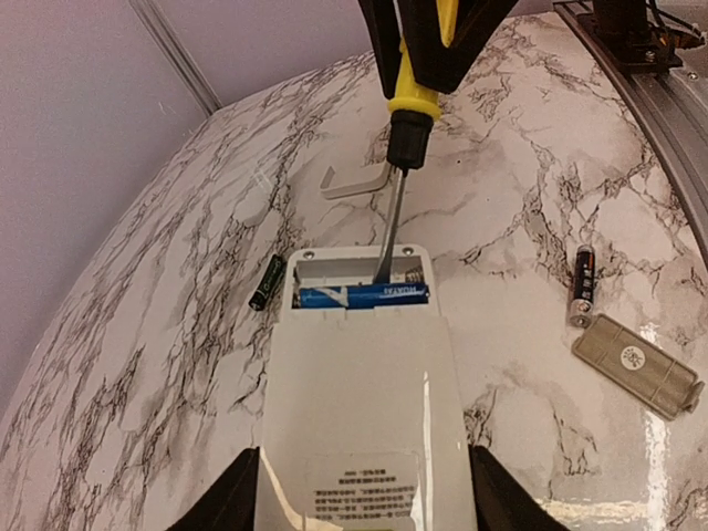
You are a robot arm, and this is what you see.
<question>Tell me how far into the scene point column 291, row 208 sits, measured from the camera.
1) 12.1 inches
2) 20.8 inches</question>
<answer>1) 12.1 inches</answer>
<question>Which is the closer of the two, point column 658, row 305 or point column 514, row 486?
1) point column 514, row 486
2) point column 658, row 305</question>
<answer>1) point column 514, row 486</answer>
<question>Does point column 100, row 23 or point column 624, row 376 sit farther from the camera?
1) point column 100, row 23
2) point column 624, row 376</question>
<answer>1) point column 100, row 23</answer>
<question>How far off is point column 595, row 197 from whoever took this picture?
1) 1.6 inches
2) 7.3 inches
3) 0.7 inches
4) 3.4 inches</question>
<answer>2) 7.3 inches</answer>
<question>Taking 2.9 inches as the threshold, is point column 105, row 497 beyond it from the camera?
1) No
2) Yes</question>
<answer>2) Yes</answer>
